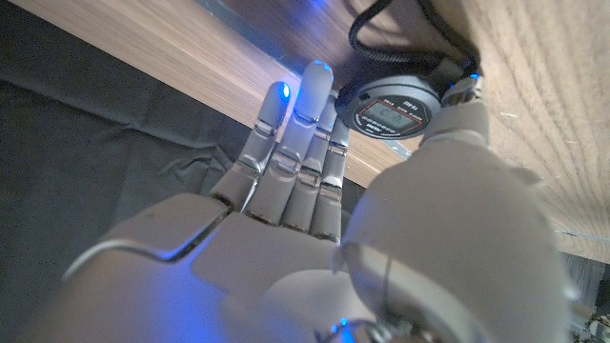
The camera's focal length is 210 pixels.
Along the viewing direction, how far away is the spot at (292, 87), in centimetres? About 17.5cm.
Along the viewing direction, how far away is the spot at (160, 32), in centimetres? About 17.5cm.
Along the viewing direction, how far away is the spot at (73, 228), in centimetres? About 27.8cm.
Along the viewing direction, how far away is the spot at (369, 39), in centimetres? About 10.2cm.
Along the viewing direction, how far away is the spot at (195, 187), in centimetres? About 34.9cm.
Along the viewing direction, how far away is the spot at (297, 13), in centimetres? About 10.5cm.
